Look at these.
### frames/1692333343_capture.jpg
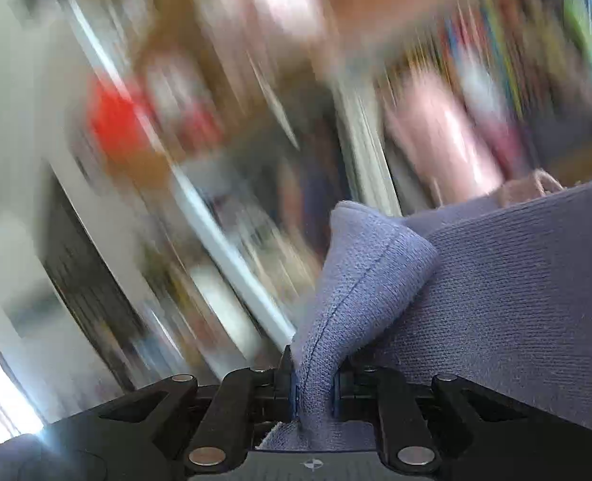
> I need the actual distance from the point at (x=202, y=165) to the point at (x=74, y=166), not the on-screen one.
Somewhere around 129.5 cm.
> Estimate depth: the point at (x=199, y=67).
Close to 49.4 cm.
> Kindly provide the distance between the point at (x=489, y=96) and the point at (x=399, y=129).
Roughly 10.7 cm in a straight line.
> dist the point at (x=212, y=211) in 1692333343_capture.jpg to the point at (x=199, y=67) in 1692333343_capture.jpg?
I get 24.5 cm.
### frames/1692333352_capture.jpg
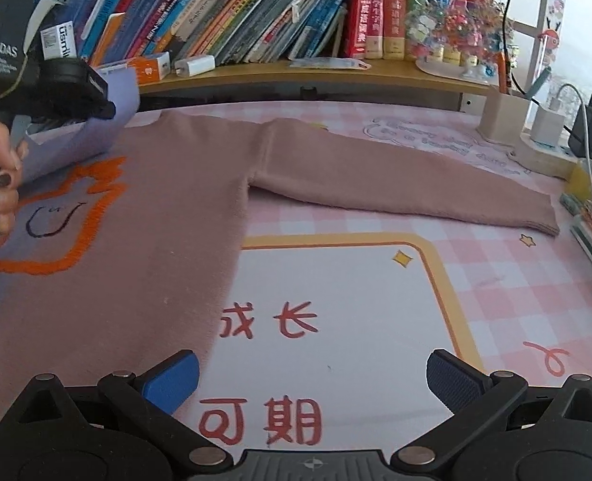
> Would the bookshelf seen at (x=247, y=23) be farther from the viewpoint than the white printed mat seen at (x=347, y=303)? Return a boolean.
true
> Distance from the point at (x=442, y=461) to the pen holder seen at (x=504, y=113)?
Approximately 46.1 cm.
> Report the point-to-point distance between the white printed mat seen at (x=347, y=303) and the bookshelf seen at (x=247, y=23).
I'd say 50.1 cm.
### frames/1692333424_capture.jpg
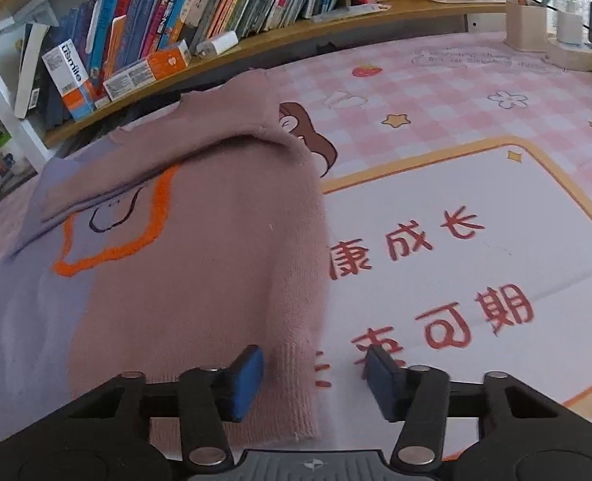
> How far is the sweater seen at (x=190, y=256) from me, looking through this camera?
The sweater seen at (x=190, y=256) sits about 23.7 cm away.
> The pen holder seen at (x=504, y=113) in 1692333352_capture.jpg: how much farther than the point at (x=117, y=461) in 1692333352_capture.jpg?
I'd say 33.6 cm.
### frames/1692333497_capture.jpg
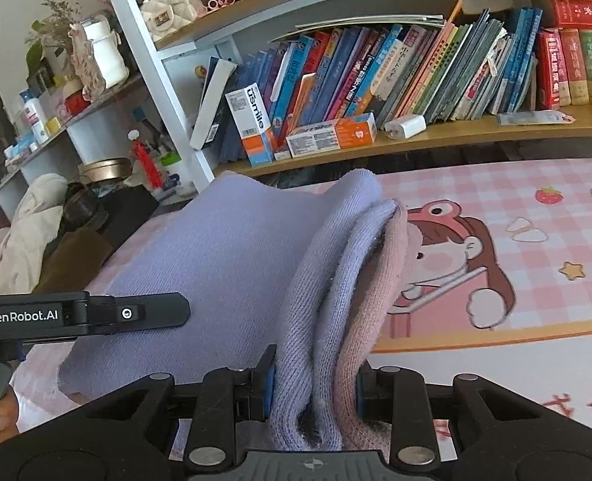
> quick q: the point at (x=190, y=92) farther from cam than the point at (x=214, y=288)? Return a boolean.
true
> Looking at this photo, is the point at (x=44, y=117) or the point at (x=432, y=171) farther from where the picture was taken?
That's the point at (x=44, y=117).
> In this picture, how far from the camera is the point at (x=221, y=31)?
Looks like 60.3 cm.
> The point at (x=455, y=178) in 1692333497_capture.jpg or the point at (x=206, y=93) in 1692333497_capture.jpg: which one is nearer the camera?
That would be the point at (x=455, y=178) in 1692333497_capture.jpg.
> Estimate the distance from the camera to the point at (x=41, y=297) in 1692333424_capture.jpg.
It's roughly 25.8 cm from the lens.
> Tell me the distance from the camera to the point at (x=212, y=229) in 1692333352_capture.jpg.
I'd say 25.5 cm.
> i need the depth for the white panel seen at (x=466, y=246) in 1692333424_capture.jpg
The white panel seen at (x=466, y=246) in 1692333424_capture.jpg sits about 19.1 cm away.
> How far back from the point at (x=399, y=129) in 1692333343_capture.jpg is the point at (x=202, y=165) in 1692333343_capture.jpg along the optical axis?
It's 21.2 cm farther away.
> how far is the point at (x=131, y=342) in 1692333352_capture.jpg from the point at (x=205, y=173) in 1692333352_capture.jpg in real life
Approximately 18.3 cm.
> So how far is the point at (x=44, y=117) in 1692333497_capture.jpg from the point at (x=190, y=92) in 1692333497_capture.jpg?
Straight line: 55.3 cm.
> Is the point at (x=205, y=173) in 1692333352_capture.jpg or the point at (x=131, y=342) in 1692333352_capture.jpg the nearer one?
I'd say the point at (x=131, y=342) in 1692333352_capture.jpg.
